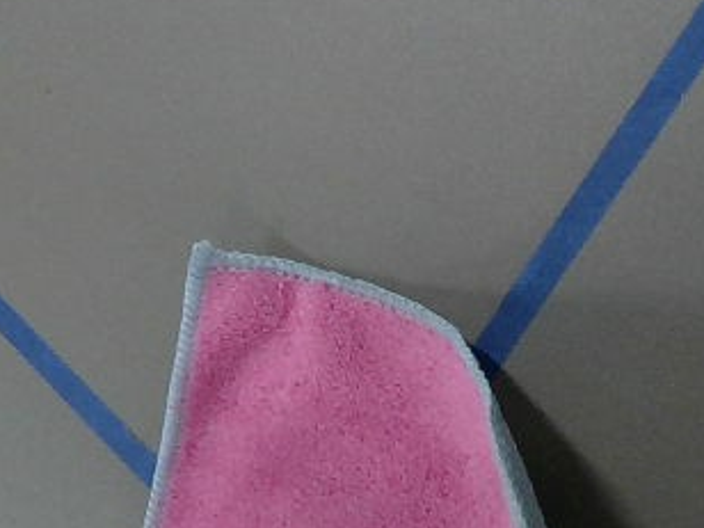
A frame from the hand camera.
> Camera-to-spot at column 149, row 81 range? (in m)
0.362 m
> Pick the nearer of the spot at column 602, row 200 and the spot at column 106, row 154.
the spot at column 602, row 200
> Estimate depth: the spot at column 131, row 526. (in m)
0.355 m
